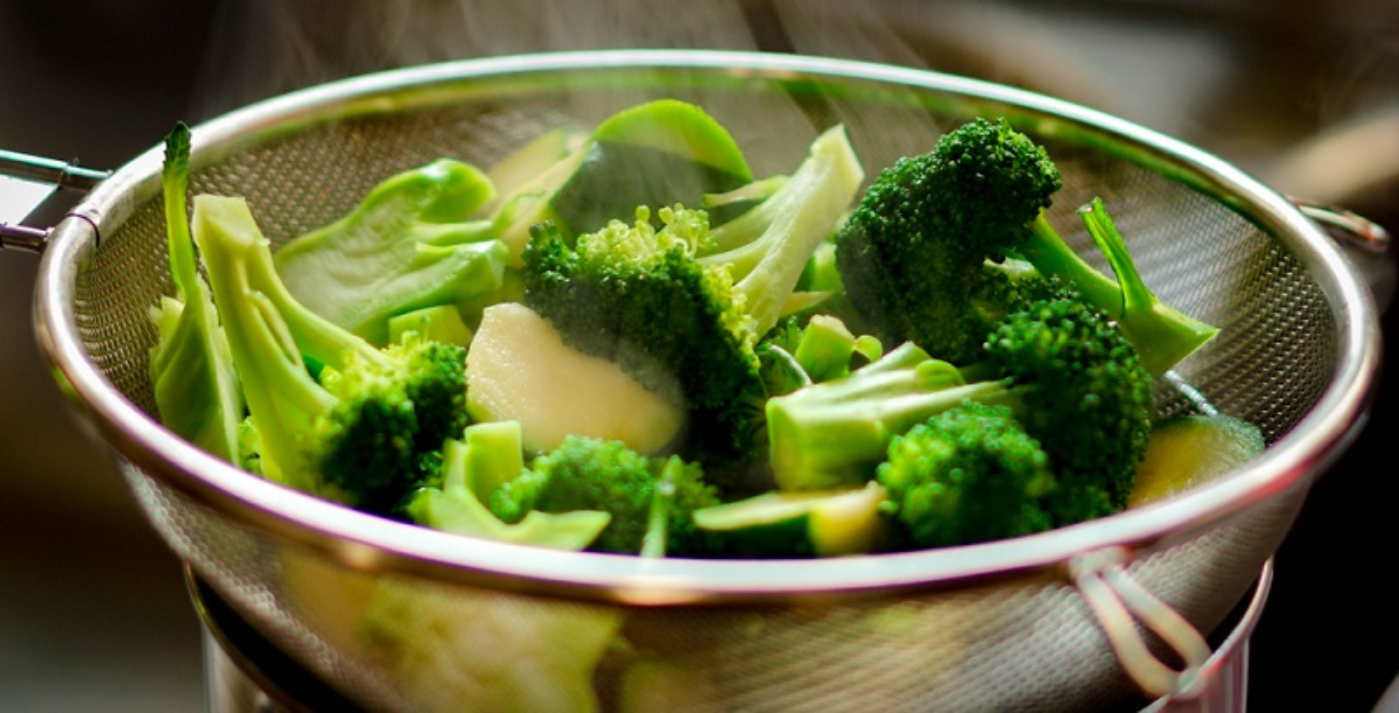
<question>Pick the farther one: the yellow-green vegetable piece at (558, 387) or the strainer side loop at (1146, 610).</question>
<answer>The yellow-green vegetable piece, it's more distant.</answer>
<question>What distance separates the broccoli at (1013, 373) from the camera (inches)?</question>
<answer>Looks like 11.3in.</answer>
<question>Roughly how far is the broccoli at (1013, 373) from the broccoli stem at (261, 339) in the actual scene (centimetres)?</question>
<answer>~12.1cm</answer>
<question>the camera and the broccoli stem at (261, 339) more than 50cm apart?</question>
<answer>nope</answer>
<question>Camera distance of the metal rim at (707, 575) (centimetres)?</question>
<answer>Its depth is about 22.3cm.</answer>
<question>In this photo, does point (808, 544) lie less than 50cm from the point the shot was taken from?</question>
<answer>yep</answer>
